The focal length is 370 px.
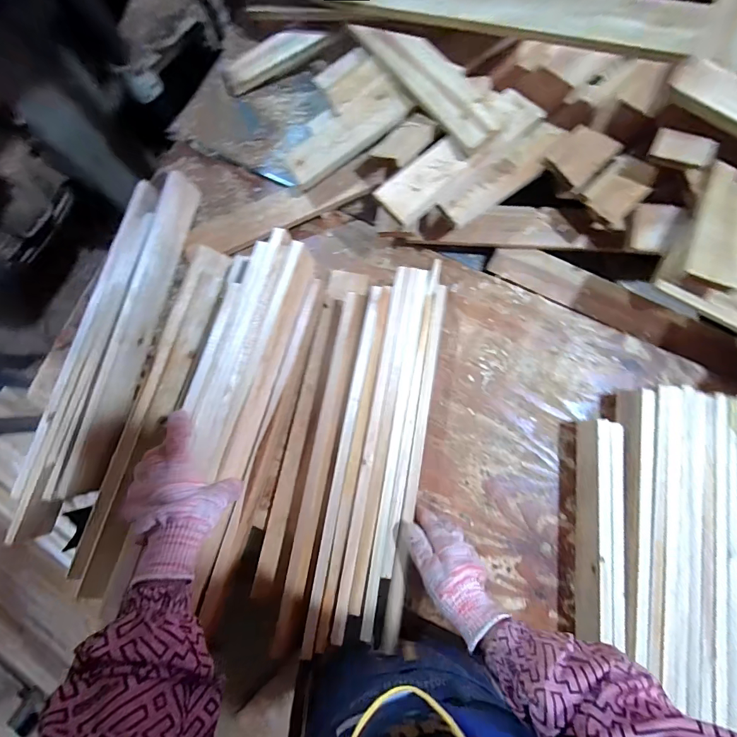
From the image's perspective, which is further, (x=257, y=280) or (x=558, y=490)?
(x=558, y=490)

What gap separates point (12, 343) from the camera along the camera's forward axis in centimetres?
130.7

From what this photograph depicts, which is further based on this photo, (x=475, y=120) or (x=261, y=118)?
(x=261, y=118)

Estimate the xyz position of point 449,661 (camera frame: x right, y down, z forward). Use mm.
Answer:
(101, 364, 459)

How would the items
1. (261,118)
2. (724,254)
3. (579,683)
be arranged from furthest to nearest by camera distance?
(261,118)
(724,254)
(579,683)

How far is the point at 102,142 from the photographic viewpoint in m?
0.836

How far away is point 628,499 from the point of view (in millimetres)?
482

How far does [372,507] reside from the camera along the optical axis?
1.617 feet

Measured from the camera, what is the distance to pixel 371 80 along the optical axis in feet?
1.867

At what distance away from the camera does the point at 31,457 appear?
521 mm

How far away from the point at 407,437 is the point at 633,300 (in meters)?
0.414

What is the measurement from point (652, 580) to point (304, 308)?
57.8cm

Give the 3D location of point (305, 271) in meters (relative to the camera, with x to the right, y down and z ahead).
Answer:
(-0.088, -0.136, 0.515)

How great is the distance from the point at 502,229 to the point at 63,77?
902 millimetres

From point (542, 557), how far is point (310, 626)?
0.331 m

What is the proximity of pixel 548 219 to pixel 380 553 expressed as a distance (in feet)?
1.797

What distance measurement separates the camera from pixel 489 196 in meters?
0.524

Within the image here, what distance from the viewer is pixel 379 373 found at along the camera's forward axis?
521 millimetres

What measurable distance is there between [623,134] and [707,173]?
4.63 inches

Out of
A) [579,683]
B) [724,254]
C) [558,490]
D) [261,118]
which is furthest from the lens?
[261,118]

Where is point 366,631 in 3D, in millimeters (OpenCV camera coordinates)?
(-2, 333, 469)

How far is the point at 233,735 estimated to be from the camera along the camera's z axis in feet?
3.408

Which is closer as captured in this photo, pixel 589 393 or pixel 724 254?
pixel 724 254
